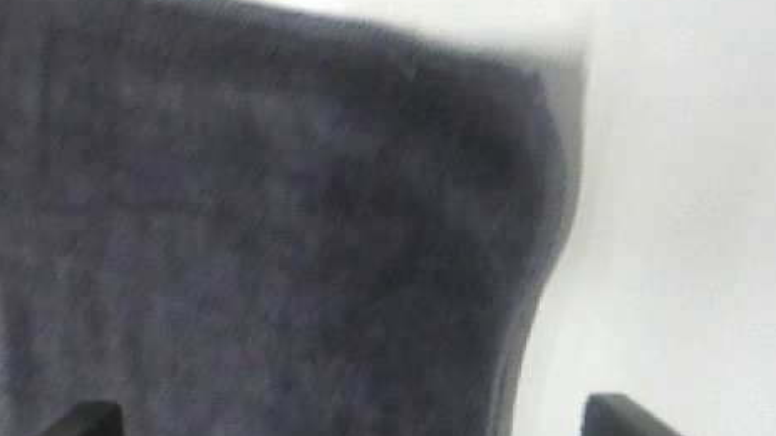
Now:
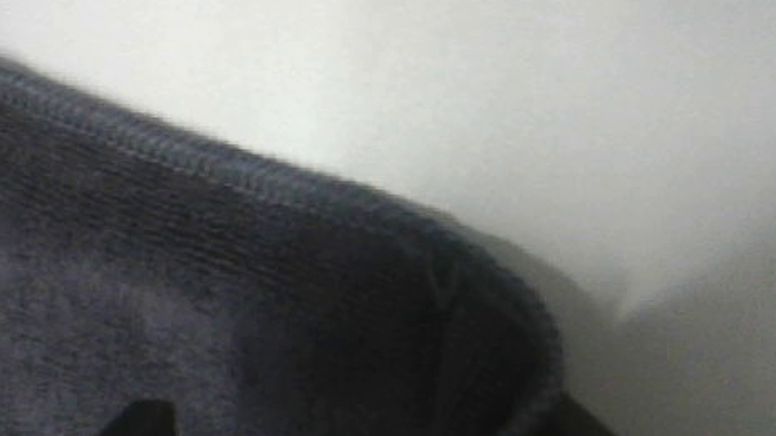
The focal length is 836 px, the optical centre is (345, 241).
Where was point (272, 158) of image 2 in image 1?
[302, 15]
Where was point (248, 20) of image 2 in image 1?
out of view
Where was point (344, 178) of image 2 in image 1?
[338, 19]
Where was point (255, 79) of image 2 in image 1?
out of view
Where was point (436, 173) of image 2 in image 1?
[381, 7]
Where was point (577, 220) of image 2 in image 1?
[447, 19]
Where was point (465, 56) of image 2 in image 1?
out of view
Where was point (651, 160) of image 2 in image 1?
out of view
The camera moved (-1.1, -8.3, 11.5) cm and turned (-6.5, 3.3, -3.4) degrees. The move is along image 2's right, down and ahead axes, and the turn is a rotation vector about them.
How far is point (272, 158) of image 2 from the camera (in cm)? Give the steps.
Same point in image 1: (302, 15)
Lens distortion: small
Without the rotation = (302, 15) rotated by (6.5, -3.3, 3.4) degrees = (268, -95)
Parallax in y = -95 − 158 = -253 px
Pixels from centre = -95 − 241 = -336 px
Depth = (focal length × move down − pixels from centre × move ahead) ÷ parallax = (836 × (-8.3) − (-336) × 11.5) ÷ (-253) = (-6938.8 − (-3864)) ÷ (-253) = -3074.8 ÷ (-253) = 12.2 cm
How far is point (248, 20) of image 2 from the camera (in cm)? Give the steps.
Same point in image 1: out of view, so can't triangulate
Estimated depth ≈ 11.8 cm
